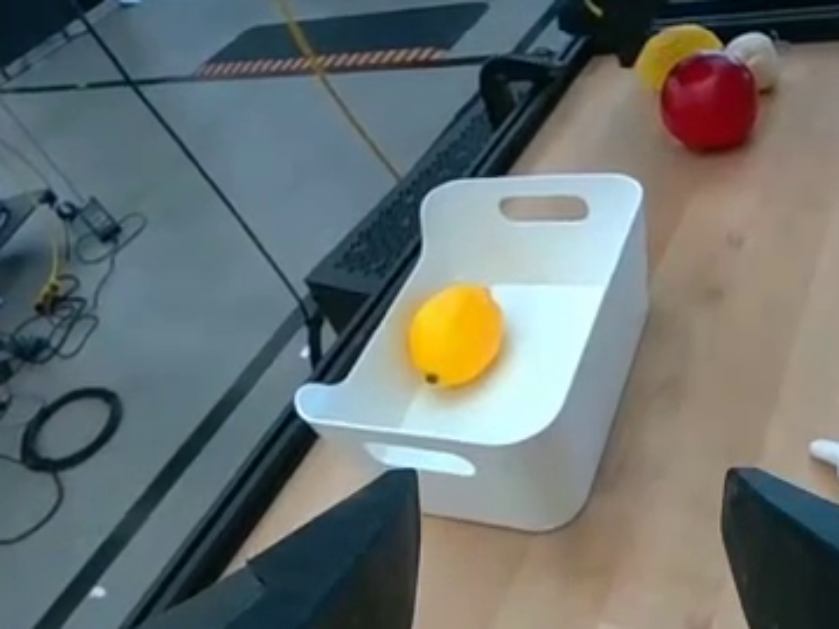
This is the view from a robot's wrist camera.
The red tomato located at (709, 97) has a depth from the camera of 0.530 m.
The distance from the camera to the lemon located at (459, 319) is 0.432 m.
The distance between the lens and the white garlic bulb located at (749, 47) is 0.583 m.
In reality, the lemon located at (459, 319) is 0.059 m wide.
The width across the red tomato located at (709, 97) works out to 0.065 m.
